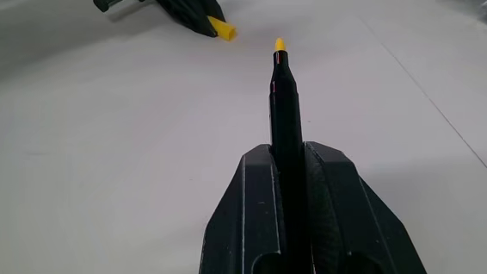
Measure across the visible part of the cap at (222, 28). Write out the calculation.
Actual size ≈ 2.3 cm
Endpoints: (211, 23), (235, 35)
Apparent size = sqrt((235 - 211)^2 + (35 - 23)^2) = 27 px
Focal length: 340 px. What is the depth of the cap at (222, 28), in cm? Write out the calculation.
Depth = focal length * actual size / apparent size = 340 * 2.3 / 27 = 29.0 cm
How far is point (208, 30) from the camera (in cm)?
29.3
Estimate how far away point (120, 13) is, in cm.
30.7
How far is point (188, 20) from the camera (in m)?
0.296
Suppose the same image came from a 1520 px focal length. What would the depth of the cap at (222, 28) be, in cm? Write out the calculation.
Depth = focal length * actual size / apparent size = 1520 * 2.3 / 27 = 129.5 cm
